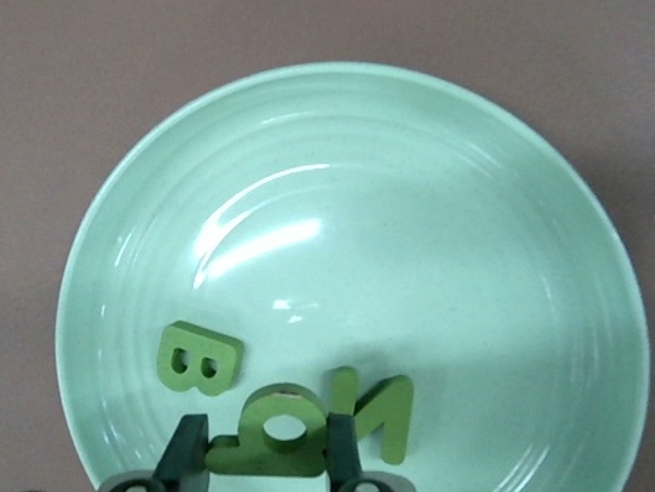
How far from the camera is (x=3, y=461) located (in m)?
0.239

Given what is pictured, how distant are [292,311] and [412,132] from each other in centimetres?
7.8

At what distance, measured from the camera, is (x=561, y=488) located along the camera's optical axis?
0.624 feet

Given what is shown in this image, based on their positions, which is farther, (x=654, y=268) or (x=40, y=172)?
(x=40, y=172)

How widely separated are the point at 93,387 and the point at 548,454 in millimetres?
165

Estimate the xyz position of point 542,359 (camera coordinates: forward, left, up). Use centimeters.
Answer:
(19.8, -7.4, -3.9)

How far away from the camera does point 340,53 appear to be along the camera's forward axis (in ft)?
0.685

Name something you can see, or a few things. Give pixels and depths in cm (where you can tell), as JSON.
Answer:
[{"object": "green letter", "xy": [268, 434]}, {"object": "green plate", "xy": [517, 232], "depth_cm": 19.5}]

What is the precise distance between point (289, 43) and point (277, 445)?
14.3 centimetres

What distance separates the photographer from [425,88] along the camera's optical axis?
179 mm

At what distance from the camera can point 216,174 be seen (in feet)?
0.685

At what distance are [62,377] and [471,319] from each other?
14.9 centimetres

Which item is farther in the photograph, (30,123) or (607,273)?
(30,123)

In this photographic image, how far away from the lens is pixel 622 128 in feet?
0.648

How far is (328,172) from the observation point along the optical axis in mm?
206

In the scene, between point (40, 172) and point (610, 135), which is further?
point (40, 172)

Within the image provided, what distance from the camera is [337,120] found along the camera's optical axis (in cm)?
19.9

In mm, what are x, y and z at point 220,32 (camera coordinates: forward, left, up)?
(214, 41, 81)
